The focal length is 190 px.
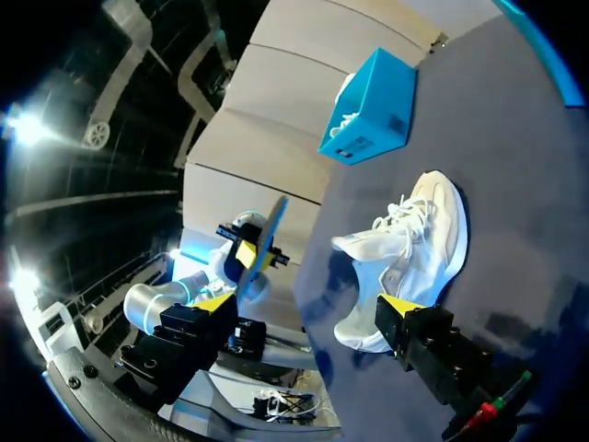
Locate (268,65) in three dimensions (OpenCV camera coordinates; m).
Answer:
(-0.399, -1.648, 1.450)

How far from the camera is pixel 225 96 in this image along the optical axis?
62.53 inches

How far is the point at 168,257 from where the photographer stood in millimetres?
4933

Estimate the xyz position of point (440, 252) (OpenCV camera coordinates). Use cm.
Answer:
(16.4, 3.2, 19.6)

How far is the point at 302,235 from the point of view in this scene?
187.5cm

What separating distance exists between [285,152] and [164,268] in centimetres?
572.7

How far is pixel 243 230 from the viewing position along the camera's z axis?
321 mm

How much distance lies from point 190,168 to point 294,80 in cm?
133.4

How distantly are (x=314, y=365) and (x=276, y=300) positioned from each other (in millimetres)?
985

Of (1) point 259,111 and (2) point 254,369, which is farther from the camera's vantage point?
(2) point 254,369

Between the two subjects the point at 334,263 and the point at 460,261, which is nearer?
the point at 460,261

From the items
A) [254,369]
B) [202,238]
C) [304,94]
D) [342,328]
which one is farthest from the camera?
[254,369]

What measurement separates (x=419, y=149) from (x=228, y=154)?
5.347 feet

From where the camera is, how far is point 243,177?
1.573 metres

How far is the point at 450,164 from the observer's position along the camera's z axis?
0.840 feet

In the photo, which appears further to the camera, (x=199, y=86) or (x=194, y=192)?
(x=199, y=86)

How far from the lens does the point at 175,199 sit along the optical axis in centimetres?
446.9

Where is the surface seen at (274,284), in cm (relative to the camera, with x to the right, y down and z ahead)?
(-37.1, 66.8, 212.6)

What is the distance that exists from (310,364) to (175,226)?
538.2cm

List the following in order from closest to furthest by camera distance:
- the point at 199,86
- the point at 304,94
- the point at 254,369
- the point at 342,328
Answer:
the point at 342,328 < the point at 304,94 < the point at 254,369 < the point at 199,86

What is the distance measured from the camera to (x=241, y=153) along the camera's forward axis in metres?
1.608

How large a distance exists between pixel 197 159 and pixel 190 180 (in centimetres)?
22.8

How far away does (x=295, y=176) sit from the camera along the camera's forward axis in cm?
171.3
